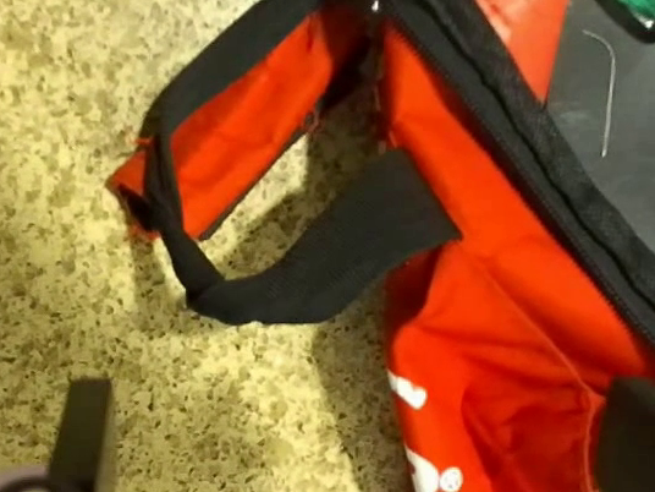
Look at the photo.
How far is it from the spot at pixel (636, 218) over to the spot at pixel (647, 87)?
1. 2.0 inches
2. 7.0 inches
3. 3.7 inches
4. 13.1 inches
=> 1
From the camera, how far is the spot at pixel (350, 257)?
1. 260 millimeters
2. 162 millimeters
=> 1
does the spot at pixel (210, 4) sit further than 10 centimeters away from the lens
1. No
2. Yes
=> 2
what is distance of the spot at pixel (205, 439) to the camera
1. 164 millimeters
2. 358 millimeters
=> 2
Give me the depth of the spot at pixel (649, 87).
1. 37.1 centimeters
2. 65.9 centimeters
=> 1
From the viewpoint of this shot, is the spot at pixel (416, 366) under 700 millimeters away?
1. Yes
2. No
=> 1
